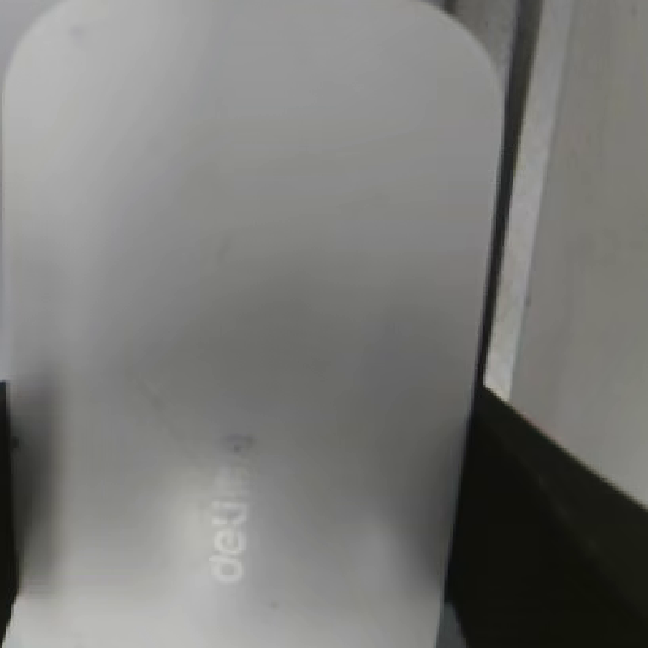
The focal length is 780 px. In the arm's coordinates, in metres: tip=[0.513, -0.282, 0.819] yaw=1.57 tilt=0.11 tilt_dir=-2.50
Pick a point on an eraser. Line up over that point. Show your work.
Eraser: at (243, 312)
Where the gripper would land: (230, 430)
Gap right in the picture ≈ 0.002 m
Gap up in the picture ≈ 0.027 m
Picture right, in the arm's axes = (cos(yaw), sin(yaw)) = (cos(1.57), sin(1.57)) = (0.001, 1.000)
Picture up, in the arm's axes = (-sin(yaw), cos(yaw)) = (-1.000, 0.001)
Move = gap right * picture right + gap up * picture up = 0.002 * (0.001, 1.000) + 0.027 * (-1.000, 0.001) = (-0.027, 0.002) m
New position = tip + move = (0.513, -0.282) + (-0.027, 0.002) = (0.486, -0.280) m
Distance to move = sqrt((-0.027)^2 + 0.002^2) = 0.027 m
Lined up already (within 0.02 m)? 0.027 >= 0.02, so no
